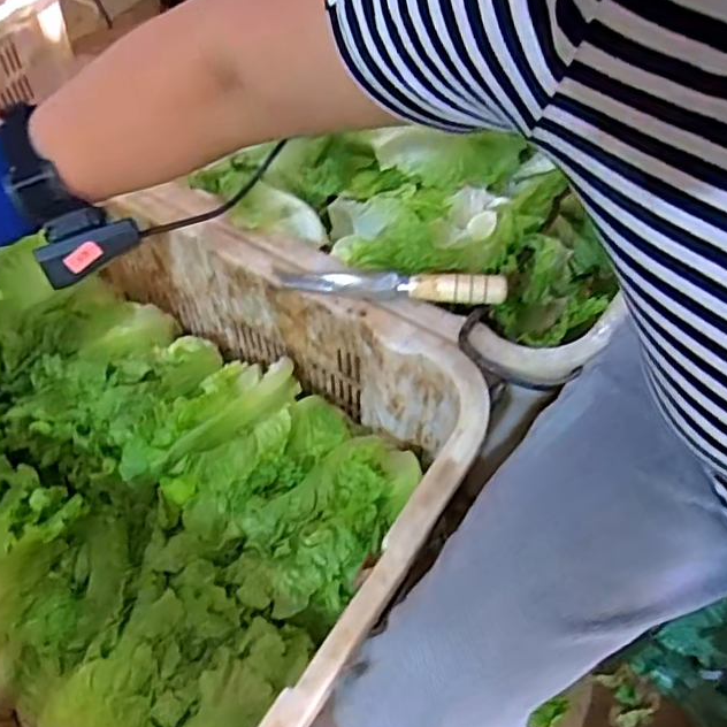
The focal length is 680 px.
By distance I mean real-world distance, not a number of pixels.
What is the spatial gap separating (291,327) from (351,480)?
166 mm

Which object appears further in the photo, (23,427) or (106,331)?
(106,331)

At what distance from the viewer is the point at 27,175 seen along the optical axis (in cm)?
42.2

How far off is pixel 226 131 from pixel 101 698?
17.78 inches

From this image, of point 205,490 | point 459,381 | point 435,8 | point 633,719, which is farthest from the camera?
point 633,719

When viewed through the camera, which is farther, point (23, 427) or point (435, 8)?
point (23, 427)

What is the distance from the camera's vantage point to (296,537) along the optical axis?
57.8cm

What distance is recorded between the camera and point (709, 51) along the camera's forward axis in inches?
8.19

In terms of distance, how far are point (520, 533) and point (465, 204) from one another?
0.427 m

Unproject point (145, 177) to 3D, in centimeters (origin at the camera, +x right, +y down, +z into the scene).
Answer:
(-14.2, -12.1, 44.6)

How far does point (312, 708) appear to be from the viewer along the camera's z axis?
1.368ft

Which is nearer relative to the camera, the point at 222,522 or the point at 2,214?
the point at 2,214

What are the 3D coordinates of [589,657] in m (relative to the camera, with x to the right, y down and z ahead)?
(0.139, 0.181, 0.415)

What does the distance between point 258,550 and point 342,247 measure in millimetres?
287

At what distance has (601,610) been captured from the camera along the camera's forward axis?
0.416 m

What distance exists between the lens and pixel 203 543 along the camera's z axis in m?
0.600

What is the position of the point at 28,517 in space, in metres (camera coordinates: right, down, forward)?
(-0.300, 0.137, 0.595)

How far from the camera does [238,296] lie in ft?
2.254

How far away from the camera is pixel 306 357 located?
27.54 inches

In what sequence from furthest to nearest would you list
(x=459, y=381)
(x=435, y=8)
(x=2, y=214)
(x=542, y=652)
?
(x=459, y=381)
(x=2, y=214)
(x=542, y=652)
(x=435, y=8)

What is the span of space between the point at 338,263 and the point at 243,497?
23.4 cm

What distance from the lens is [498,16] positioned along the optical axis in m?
0.237

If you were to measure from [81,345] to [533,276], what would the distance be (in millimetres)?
472
